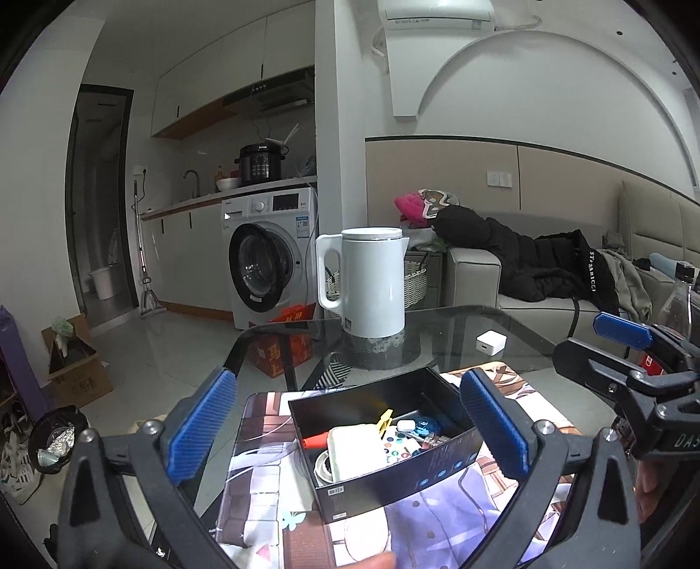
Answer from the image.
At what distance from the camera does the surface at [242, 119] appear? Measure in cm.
180 cm
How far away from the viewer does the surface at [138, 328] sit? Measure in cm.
159 cm
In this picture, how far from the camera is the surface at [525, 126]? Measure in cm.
125 cm
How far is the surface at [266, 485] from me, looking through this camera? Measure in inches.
9 in
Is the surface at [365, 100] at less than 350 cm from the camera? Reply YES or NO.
YES
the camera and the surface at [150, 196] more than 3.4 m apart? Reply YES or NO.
NO
